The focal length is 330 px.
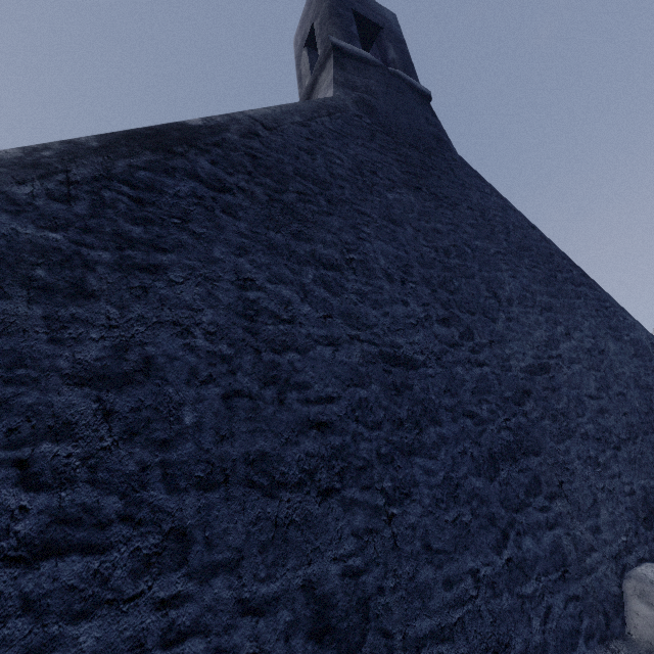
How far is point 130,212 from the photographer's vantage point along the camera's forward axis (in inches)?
76.7

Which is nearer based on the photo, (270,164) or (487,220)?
(270,164)

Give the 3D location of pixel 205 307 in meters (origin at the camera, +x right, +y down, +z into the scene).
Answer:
(-0.72, -0.12, 1.95)

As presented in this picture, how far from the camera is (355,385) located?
2.27 m

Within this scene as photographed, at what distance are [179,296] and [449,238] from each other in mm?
2972

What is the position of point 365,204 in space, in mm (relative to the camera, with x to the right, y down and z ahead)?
(374, -1191, 3189)

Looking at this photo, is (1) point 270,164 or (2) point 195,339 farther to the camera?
(1) point 270,164

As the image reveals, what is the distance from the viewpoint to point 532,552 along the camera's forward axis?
8.12ft

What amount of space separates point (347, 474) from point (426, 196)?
10.5ft

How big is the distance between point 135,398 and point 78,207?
44.0 inches

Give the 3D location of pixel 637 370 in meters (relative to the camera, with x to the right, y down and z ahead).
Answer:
(3.94, 0.55, 4.16)

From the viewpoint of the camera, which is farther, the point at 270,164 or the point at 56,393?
the point at 270,164

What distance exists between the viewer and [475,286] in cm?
354

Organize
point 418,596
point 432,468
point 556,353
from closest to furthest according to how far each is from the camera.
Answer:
point 418,596 → point 432,468 → point 556,353

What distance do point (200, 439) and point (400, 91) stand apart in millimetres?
5168

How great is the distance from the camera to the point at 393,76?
4727mm

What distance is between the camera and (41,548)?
124 centimetres

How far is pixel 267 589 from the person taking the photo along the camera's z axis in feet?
5.06

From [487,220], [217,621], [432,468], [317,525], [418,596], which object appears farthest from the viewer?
[487,220]

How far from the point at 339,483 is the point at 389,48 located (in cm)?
659

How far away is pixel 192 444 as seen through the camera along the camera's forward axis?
1.63m

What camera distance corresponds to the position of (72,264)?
5.50 feet

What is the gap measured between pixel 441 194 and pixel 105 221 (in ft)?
11.7
